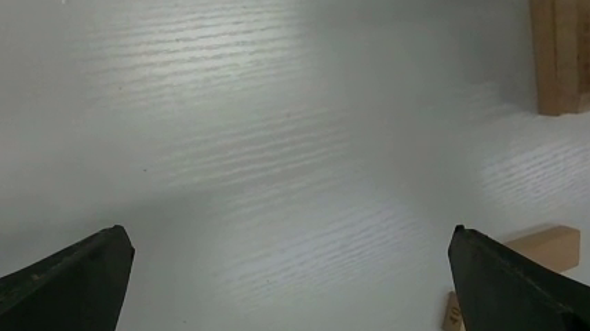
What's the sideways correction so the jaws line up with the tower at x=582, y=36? Right: 15.9 cm
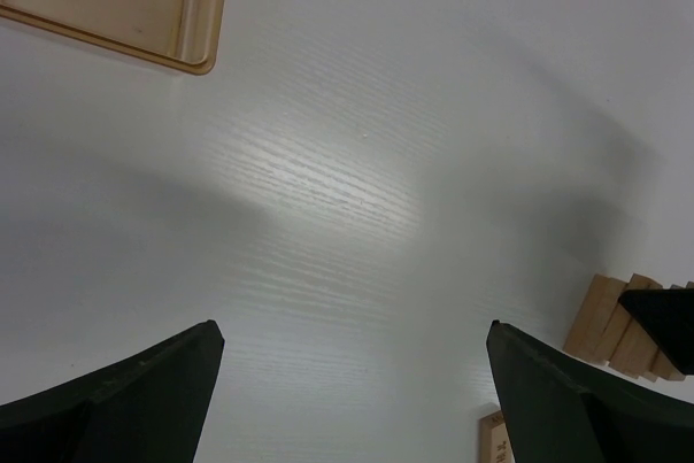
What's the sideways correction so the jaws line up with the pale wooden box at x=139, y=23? Left: 9.2 cm
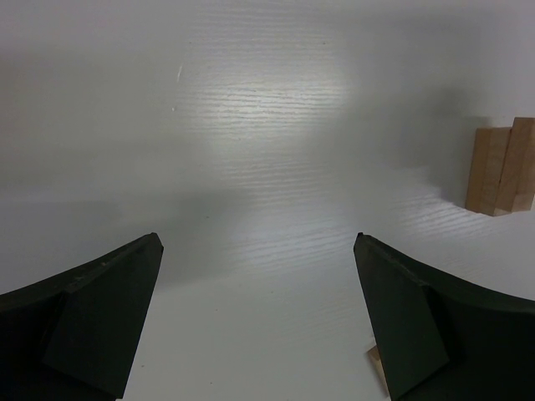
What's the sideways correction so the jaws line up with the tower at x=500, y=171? Right: 19.8 cm
